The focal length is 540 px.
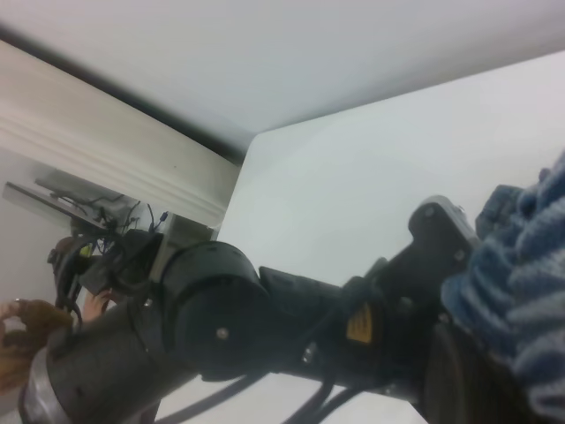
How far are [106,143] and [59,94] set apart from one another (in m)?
0.10

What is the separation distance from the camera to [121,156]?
3.033ft

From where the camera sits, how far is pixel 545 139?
0.46 metres

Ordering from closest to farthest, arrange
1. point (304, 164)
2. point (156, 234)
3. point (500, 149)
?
point (500, 149), point (304, 164), point (156, 234)

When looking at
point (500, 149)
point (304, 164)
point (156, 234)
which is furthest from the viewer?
point (156, 234)

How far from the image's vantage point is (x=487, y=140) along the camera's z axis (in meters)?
0.51

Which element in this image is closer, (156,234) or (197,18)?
(197,18)

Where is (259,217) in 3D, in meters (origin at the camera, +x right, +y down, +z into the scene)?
(-0.030, 0.002, 0.865)

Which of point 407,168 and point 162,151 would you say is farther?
point 162,151

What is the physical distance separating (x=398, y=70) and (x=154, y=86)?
16.78 inches

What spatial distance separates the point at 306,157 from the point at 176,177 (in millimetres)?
291

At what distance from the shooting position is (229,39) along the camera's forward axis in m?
0.69

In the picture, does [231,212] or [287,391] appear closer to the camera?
[287,391]

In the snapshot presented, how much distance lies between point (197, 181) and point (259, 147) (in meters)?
0.15

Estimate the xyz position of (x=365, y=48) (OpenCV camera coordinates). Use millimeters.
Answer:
(100, -194, 621)

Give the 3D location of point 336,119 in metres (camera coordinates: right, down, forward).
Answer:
(0.084, -0.137, 0.762)

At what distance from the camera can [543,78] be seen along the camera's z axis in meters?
0.48

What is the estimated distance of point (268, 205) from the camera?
849 mm

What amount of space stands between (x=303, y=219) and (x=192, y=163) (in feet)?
1.11

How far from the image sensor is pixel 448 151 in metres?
0.55

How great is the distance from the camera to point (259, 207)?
0.88m

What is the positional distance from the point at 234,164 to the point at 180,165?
0.13 meters

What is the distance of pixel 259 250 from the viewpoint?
82.9 cm
